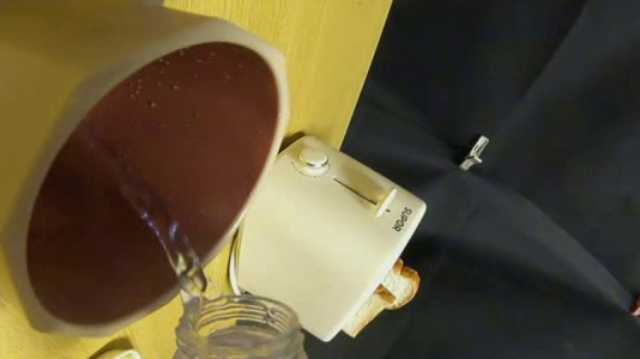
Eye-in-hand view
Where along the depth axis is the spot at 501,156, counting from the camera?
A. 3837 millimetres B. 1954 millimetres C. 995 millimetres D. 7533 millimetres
C
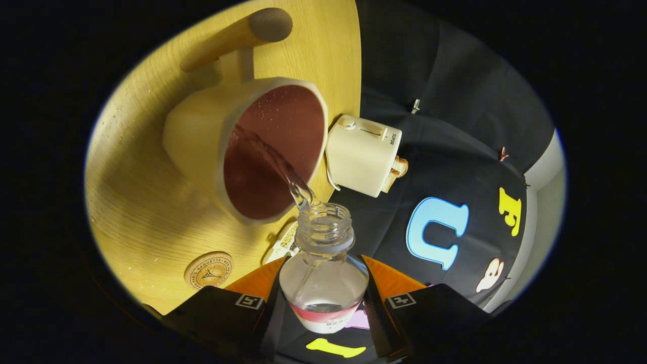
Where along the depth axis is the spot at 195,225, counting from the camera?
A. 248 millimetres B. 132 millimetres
B
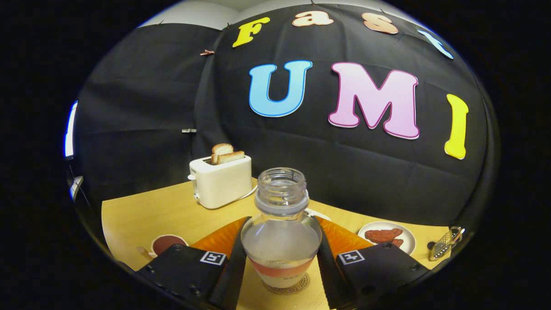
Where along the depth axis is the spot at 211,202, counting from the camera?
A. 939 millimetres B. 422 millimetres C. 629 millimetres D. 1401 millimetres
B
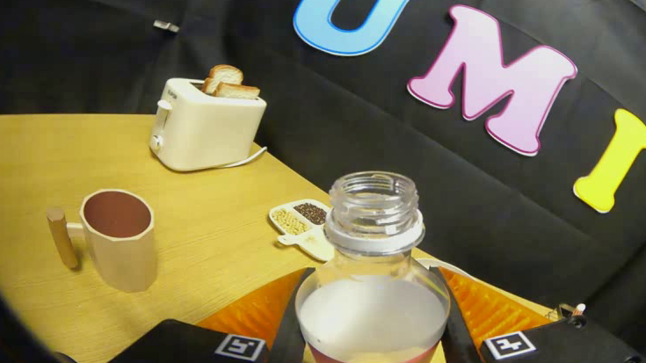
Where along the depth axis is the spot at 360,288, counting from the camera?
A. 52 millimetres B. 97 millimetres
B
